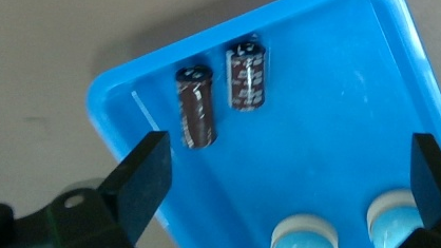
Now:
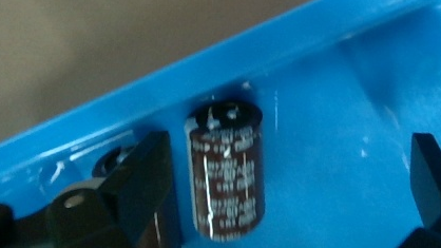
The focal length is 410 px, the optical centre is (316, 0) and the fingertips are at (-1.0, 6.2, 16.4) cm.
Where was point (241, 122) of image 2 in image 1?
[256, 52]
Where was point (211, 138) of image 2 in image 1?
[241, 59]
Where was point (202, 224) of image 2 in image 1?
[234, 103]
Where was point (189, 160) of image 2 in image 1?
[228, 70]
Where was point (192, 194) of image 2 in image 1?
[229, 88]
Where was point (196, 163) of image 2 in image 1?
[233, 71]
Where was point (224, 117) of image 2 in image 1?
[246, 50]
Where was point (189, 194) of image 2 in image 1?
[227, 89]
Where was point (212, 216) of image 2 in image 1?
[240, 98]
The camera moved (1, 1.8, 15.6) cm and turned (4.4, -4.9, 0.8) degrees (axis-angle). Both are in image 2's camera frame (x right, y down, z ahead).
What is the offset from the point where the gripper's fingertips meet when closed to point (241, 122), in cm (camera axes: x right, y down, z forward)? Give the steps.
Match in image 1: (256, 52)
Lens distortion: small
With the camera's turn undone = (256, 52) rotated by (-4.4, 4.9, -0.8) degrees = (292, 84)
Disparity in x = 292 - 241 = 51 px
Pixels from centre = 292 - 316 = -24 px
Depth = (focal length * move right - pixels from centre * move ahead) / disparity = (410 * 1 - (-24) * 15.6) / 51 = (410 - (-374.4)) / 51 = 784.4 / 51 = 15.4 cm
Right of the camera = (x - centre x) * depth / focal length = (241 - 316) * 15.4 / 410 = -2.8 cm
Down from the camera = (y - centre y) * depth / focal length = (122 - 0) * 15.4 / 410 = 4.6 cm
Offset = (right, down, depth) - fingertips = (-2.8, 4.6, 15.4) - (-1.0, 6.2, 16.4) = (-1.8, -1.6, -1.0) cm
Between the fingers? maybe
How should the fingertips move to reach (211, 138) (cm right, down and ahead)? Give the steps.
Match in image 1: (241, 59)
Lens distortion: small
With the camera's turn undone = (241, 59) rotated by (-4.4, 4.9, -0.8) degrees = (277, 91)
Disparity in x = 277 - 211 = 66 px
Pixels from centre = 277 - 316 = -39 px
Depth = (focal length * move right - pixels from centre * move ahead) / disparity = (410 * 1 - (-39) * 15.6) / 66 = (410 - (-608.4)) / 66 = 1018.4 / 66 = 15.4 cm
Right of the camera = (x - centre x) * depth / focal length = (211 - 316) * 15.4 / 410 = -3.9 cm
Down from the camera = (y - centre y) * depth / focal length = (138 - 0) * 15.4 / 410 = 5.2 cm
Offset = (right, down, depth) - fingertips = (-3.9, 5.2, 15.4) - (-1.0, 6.2, 16.4) = (-2.9, -1.0, -1.0) cm
Between the fingers? maybe
